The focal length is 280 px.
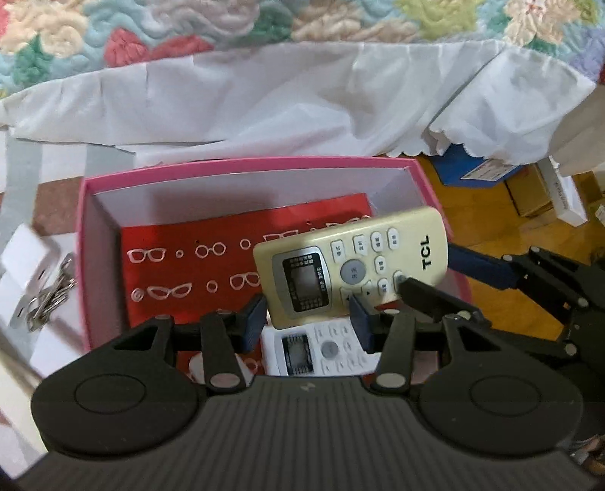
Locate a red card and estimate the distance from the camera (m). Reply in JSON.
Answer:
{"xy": [182, 261], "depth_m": 0.225}

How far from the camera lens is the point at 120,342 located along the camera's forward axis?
0.070 metres

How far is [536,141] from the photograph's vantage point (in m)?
0.311

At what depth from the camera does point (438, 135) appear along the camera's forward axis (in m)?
0.379

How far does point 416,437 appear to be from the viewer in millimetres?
42

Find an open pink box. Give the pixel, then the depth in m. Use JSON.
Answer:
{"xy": [246, 164], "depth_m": 0.193}

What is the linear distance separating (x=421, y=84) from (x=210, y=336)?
32.9 centimetres

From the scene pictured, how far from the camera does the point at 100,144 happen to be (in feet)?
0.833

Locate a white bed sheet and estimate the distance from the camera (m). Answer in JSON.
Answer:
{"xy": [284, 102], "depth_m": 0.293}

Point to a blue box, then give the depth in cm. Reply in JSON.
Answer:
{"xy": [473, 170], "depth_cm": 39.6}

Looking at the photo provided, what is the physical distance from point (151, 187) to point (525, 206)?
0.693 m

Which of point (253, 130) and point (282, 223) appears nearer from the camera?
point (282, 223)

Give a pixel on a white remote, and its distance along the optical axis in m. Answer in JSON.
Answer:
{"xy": [321, 351], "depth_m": 0.220}

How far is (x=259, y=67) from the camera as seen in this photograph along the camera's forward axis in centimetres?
23.6

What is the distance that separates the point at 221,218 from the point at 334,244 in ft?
0.452

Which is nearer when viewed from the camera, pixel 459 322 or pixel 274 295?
pixel 459 322

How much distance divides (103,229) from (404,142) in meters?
0.395

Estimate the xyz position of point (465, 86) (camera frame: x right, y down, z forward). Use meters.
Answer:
(0.230, -0.211, 0.317)

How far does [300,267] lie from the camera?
0.495 feet

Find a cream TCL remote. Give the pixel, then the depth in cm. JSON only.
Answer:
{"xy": [352, 261], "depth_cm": 15.6}

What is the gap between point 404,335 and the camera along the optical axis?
8.3 cm

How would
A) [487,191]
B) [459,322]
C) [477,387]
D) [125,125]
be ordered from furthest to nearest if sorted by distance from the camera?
[487,191]
[125,125]
[459,322]
[477,387]

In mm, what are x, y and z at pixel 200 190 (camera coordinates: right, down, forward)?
(-78, -32, 202)
